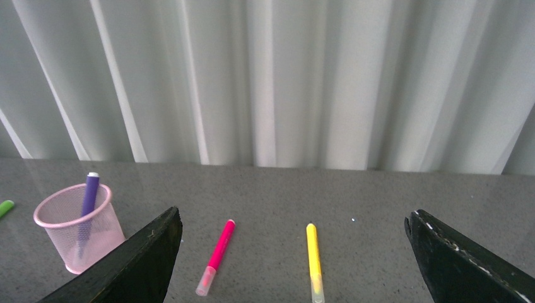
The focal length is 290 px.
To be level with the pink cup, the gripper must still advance 229mm.
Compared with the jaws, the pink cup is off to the left.
